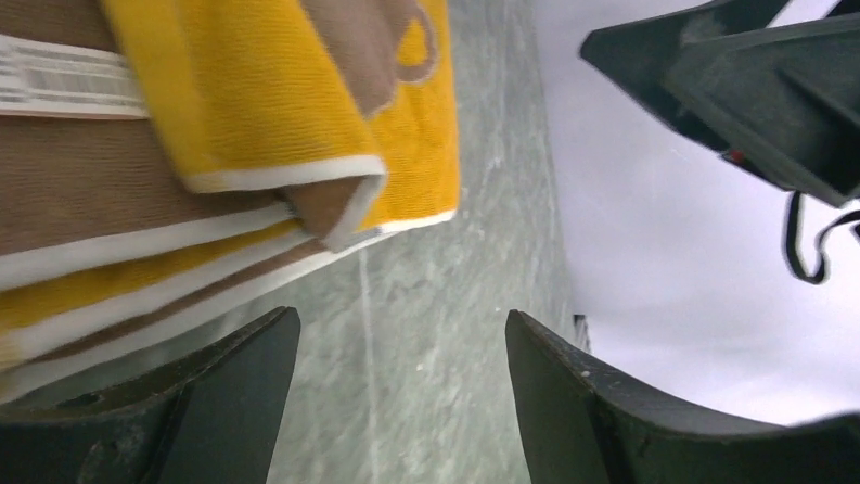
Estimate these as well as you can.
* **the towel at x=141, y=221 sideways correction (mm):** 63 left
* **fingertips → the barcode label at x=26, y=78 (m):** 0.107
